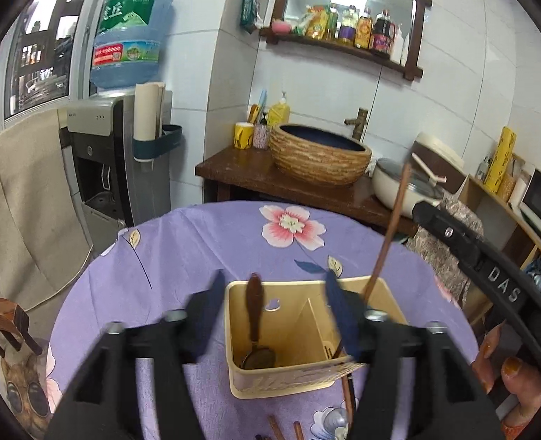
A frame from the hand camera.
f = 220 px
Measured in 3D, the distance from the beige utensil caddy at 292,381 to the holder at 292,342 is 58mm.
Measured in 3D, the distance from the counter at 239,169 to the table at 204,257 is 434mm.
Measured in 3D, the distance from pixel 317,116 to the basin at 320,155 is 449mm.
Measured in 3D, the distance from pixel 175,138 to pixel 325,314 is 682mm.
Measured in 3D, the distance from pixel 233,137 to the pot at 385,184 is 678mm.
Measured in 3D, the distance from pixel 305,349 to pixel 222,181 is 618mm.
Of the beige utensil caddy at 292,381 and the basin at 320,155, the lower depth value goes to the beige utensil caddy.
